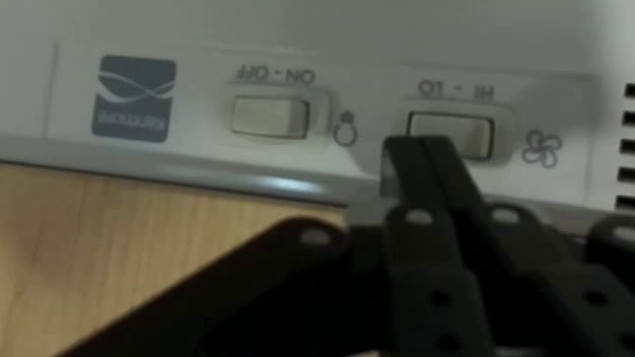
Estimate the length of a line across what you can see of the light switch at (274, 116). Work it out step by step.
Actual size ~ 2.0 cm
Endpoints: (232, 113), (308, 119)
Apparent size = sqrt((308 - 232)**2 + (119 - 113)**2) = 76 px
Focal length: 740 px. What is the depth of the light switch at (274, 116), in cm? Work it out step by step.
Distance = focal length * actual size / apparent size = 740 * 2.0 / 76 = 19.5 cm
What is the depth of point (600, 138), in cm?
17.6
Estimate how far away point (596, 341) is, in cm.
8.9
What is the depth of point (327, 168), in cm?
19.0
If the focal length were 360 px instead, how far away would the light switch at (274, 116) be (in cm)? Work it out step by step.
Distance = focal length * actual size / apparent size = 360 * 2.0 / 76 = 9.5 cm
